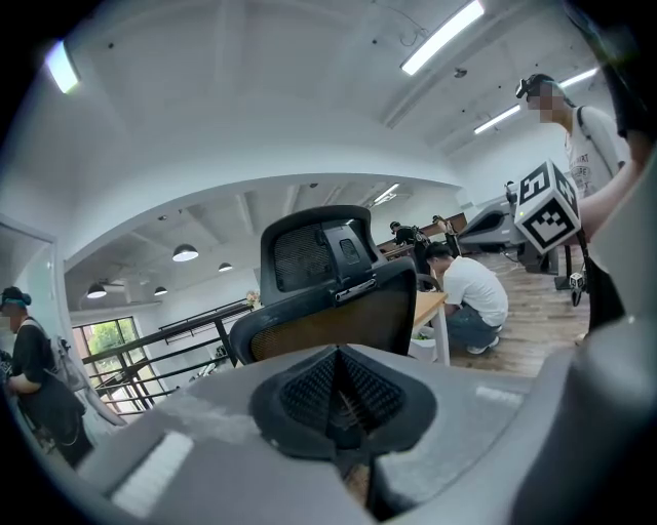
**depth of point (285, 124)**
1.46m

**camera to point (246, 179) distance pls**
1.32m

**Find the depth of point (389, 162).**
2.19m

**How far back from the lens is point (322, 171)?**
1.67m

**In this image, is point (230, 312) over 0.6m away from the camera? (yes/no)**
Yes

